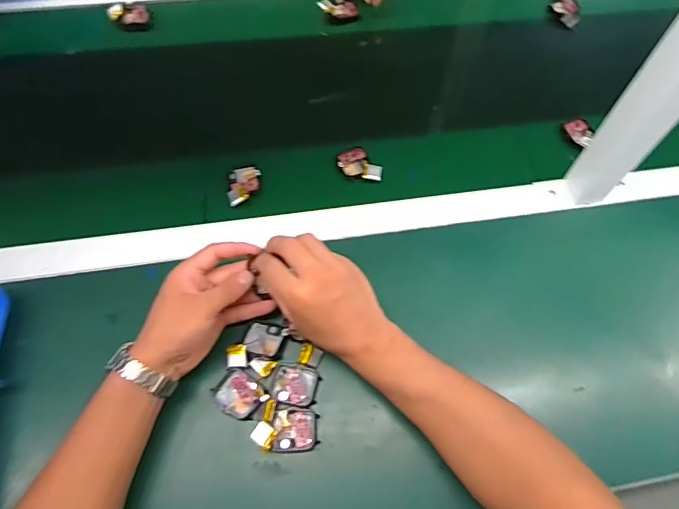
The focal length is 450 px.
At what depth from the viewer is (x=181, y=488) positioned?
42.8cm

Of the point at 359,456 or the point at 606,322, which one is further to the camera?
the point at 606,322

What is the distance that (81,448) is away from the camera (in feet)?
1.260

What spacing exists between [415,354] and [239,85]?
888 millimetres

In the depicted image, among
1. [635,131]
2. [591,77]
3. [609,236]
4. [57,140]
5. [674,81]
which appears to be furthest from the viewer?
[57,140]

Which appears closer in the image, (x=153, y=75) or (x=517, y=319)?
(x=517, y=319)

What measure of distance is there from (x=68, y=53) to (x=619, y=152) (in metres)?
0.852

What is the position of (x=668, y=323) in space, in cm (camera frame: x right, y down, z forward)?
(39.7, 8.4, 51.1)

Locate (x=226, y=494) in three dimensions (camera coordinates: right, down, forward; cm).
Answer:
(-10.3, 22.2, 42.9)

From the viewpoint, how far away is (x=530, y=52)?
0.753 meters

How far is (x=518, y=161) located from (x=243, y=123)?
0.762 meters

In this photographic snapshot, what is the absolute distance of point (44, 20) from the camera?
2.472ft

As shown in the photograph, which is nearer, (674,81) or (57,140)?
(674,81)

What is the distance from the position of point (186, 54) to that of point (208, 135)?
0.583 ft

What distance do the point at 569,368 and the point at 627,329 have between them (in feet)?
0.281

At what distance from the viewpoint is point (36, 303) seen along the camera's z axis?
483mm

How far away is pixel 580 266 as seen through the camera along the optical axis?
55.6 cm

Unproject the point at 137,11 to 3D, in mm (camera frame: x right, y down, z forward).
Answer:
(-280, -340, 663)

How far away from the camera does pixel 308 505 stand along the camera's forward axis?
16.64 inches

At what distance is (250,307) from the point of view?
0.462m

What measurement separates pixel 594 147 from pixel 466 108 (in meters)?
0.472

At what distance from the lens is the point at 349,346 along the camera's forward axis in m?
0.400

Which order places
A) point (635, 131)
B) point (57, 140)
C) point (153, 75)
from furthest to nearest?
point (153, 75) → point (57, 140) → point (635, 131)
